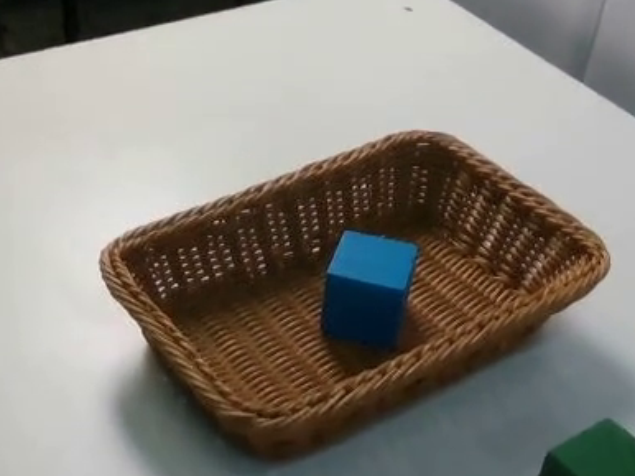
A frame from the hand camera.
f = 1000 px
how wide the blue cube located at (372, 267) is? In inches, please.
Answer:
2.0 in
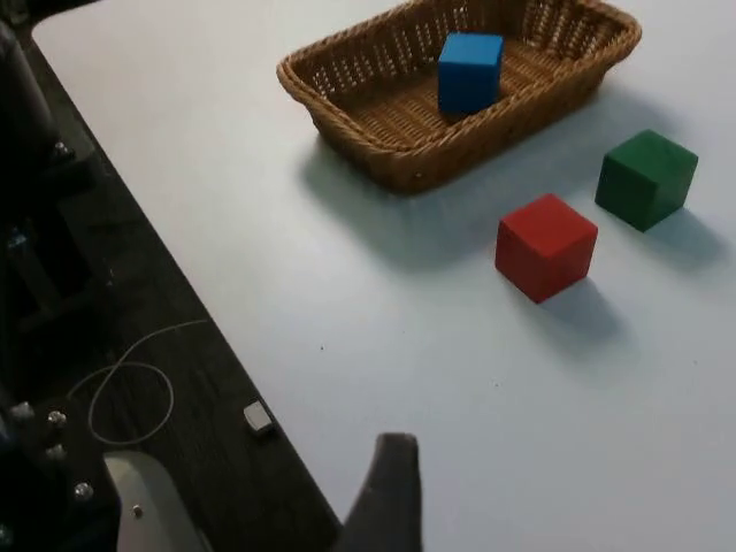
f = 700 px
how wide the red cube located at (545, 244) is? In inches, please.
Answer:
2.8 in
